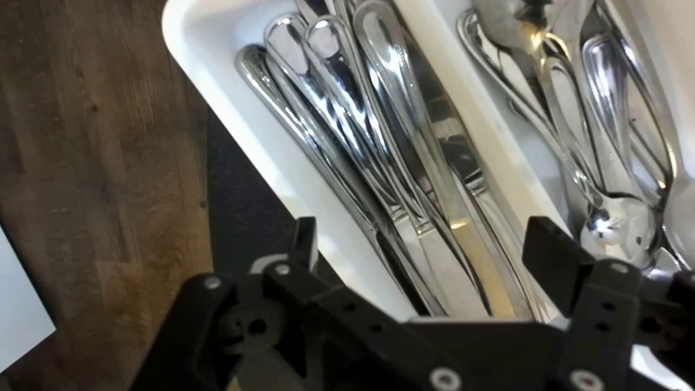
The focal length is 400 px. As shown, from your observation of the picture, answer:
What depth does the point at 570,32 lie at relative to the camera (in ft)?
0.595

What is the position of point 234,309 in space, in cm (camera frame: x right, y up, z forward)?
(-3.1, -3.1, 10.9)

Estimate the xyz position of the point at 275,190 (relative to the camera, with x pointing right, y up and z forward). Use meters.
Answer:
(-0.034, 0.003, 0.184)

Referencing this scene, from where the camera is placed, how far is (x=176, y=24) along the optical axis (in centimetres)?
16.8

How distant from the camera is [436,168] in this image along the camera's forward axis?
0.676 ft

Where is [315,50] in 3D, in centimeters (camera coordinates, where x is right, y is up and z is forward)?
(-1.7, 7.1, 19.4)

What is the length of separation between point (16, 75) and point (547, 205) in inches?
54.55

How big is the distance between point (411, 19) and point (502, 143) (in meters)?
0.068

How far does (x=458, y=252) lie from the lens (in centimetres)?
21.9

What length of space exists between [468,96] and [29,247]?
154.9 cm

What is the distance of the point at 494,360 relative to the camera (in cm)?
8.4

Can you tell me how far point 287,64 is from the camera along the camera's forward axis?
0.644 feet

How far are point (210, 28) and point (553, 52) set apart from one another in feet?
0.521

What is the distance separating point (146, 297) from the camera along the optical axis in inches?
49.41

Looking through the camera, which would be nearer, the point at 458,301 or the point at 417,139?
the point at 417,139

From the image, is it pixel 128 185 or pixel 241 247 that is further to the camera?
pixel 128 185

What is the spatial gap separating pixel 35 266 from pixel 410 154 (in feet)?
5.022

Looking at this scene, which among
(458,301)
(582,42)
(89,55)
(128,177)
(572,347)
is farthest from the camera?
(128,177)

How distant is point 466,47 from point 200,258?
114.2 centimetres

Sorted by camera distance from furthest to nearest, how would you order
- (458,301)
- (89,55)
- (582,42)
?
(89,55) > (458,301) > (582,42)

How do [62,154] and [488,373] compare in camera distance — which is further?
[62,154]

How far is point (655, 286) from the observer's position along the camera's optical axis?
11.6 cm

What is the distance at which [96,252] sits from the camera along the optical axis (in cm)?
123.1
